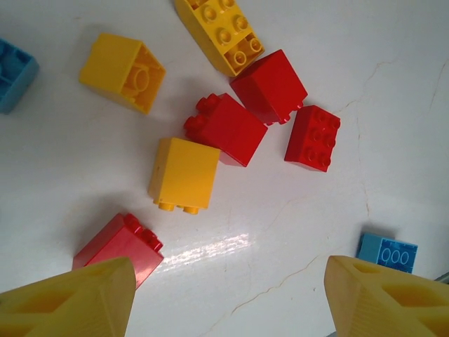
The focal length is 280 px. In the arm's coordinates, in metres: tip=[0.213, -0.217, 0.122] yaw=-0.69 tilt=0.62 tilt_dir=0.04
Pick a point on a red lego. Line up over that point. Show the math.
Red lego: at (119, 242)
Where the gripper would land: (155, 213)
Offset right in the image ≈ -0.027 m
Offset up in the image ≈ -0.008 m
Image right, in the arm's axes = (cos(yaw), sin(yaw)) = (cos(-0.69), sin(-0.69)) = (0.771, -0.637)
Image up, in the arm's axes = (-sin(yaw), cos(yaw)) = (0.637, 0.771)
Move = offset right · image right + offset up · image up = -0.027 · (0.771, -0.637) + (-0.008) · (0.637, 0.771) = (-0.026, 0.011) m
Target = tip + move = (0.213, -0.217) + (-0.026, 0.011) = (0.187, -0.206) m
Distance to move = √((-0.026)² + 0.011²) = 0.028 m
Lined up already (within 0.02 m)? 0.028 ≥ 0.02, so no
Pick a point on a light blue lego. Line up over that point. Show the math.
Light blue lego: at (12, 83)
Where the gripper would land: (155, 213)
Offset right in the image ≈ -0.072 m
Offset up in the image ≈ 0.075 m
Image right, in the arm's axes = (cos(yaw), sin(yaw)) = (cos(-0.69), sin(-0.69)) = (0.771, -0.637)
Image up, in the arm's axes = (-sin(yaw), cos(yaw)) = (0.637, 0.771)
Move = offset right · image right + offset up · image up = -0.072 · (0.771, -0.637) + 0.075 · (0.637, 0.771) = (-0.008, 0.104) m
Target = tip + move = (0.213, -0.217) + (-0.008, 0.104) = (0.205, -0.113) m
Distance to move = √((-0.008)² + 0.104²) = 0.104 m
Lined up already (within 0.02 m)? 0.104 ≥ 0.02, so no
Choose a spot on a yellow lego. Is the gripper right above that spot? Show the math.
Yellow lego: at (221, 31)
Where the gripper would land: (155, 213)
Offset right in the image ≈ 0.038 m
Offset up in the image ≈ 0.117 m
Image right, in the arm's axes = (cos(yaw), sin(yaw)) = (cos(-0.69), sin(-0.69)) = (0.771, -0.637)
Image up, in the arm's axes = (-sin(yaw), cos(yaw)) = (0.637, 0.771)
Move = offset right · image right + offset up · image up = 0.038 · (0.771, -0.637) + 0.117 · (0.637, 0.771) = (0.104, 0.066) m
Target = tip + move = (0.213, -0.217) + (0.104, 0.066) = (0.317, -0.151) m
Distance to move = √(0.104² + 0.066²) = 0.123 m
Lined up (within 0.02 m)? 0.123 ≥ 0.02, so no
